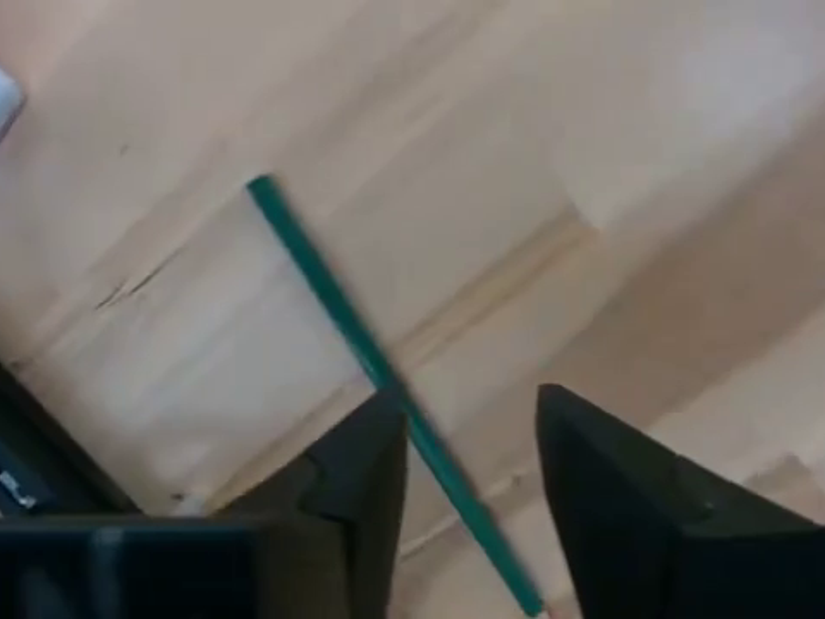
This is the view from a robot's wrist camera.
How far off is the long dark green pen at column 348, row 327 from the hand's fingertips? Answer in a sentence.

The distance from the fingertips to the long dark green pen at column 348, row 327 is 0.064 metres.

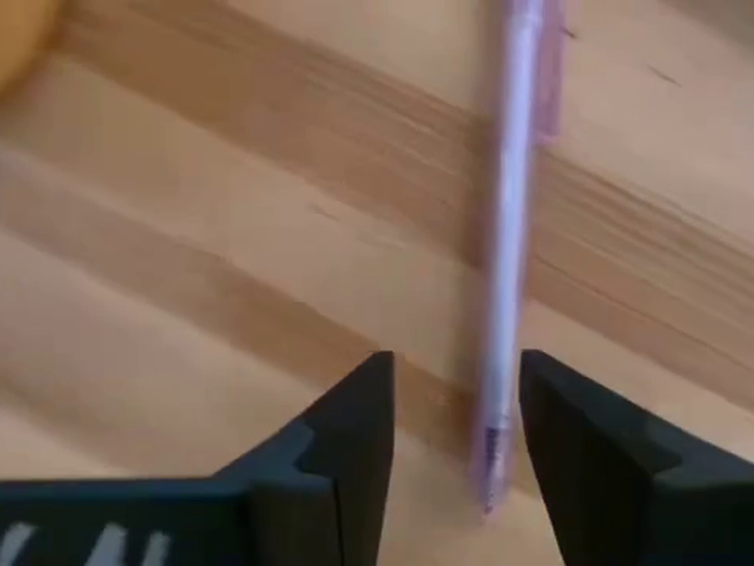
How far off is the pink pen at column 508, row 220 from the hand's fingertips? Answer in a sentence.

The distance from the fingertips to the pink pen at column 508, row 220 is 0.038 metres.

